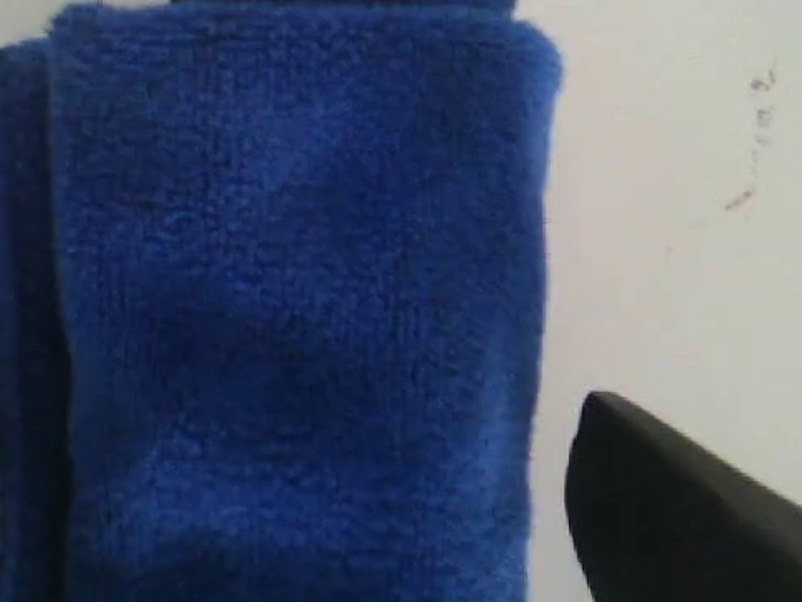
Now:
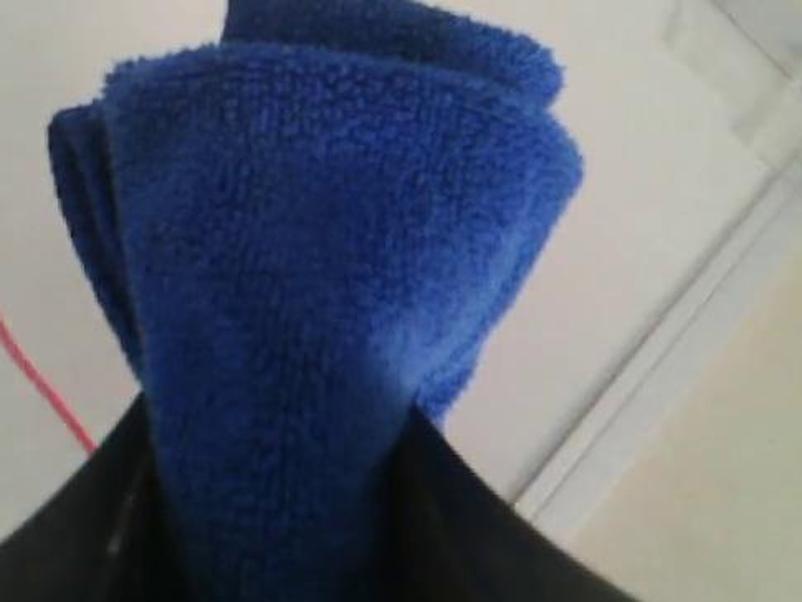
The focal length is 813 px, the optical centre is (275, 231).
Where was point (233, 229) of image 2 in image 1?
moved
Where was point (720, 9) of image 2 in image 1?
out of view
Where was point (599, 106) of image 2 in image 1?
out of view
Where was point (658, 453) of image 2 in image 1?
out of view
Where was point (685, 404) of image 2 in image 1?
out of view
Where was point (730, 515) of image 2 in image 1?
out of view
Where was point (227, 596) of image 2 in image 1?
on the gripper
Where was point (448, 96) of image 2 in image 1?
moved
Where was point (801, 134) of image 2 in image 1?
out of view
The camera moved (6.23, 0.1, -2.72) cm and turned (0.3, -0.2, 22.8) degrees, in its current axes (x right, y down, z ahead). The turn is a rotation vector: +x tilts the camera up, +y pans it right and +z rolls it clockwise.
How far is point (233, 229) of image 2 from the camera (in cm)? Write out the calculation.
Same point in image 1: it moved, so can't triangulate
Depth ≈ 8.5 cm
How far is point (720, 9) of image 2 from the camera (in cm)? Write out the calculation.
Same point in image 1: out of view, so can't triangulate
Depth ≈ 19.5 cm
